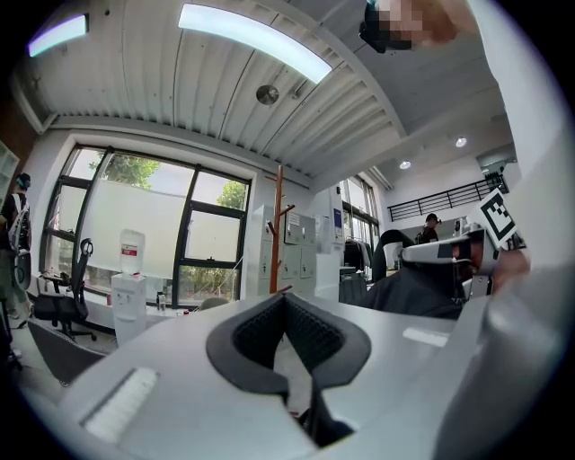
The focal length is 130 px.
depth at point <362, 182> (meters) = 5.9
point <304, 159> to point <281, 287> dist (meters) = 2.2
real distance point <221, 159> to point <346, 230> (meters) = 3.9
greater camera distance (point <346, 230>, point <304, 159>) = point <346, 230>
